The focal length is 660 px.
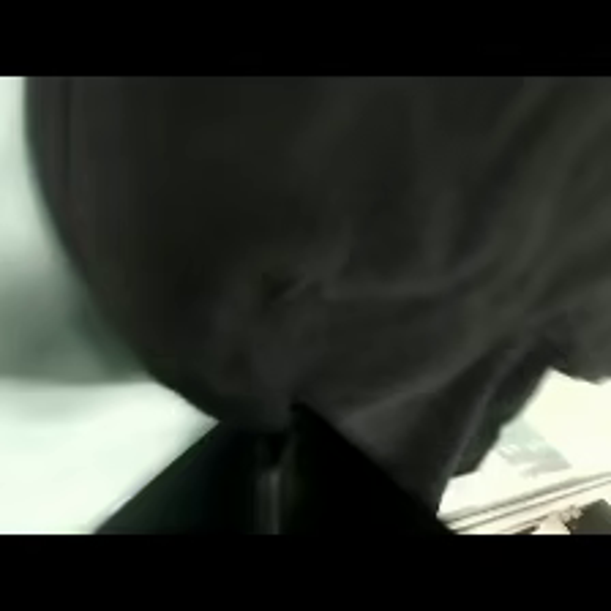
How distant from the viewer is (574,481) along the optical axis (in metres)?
0.498

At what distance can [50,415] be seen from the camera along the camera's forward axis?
0.146m

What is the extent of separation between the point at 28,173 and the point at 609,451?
0.490 m

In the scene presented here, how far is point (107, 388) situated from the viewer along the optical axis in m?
0.150

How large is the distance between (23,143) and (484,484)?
0.339 metres

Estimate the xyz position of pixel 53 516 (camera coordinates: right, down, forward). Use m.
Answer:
(-0.062, 0.054, 0.176)

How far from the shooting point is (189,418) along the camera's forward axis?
175mm

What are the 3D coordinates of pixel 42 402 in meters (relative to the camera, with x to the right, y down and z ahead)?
(-0.053, 0.019, 0.142)

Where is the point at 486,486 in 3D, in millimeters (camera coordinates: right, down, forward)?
(118, 100, 383)

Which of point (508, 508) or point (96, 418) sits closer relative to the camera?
point (96, 418)

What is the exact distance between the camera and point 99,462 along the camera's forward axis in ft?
0.553

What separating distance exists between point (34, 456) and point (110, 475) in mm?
27

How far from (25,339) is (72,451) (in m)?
0.042

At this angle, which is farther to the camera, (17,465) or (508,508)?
(508,508)

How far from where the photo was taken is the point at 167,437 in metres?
0.176

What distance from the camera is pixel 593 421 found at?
39.7cm

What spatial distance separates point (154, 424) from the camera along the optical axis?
6.65 inches

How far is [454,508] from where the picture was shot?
1.250 ft

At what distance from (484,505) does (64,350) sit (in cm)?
34.3
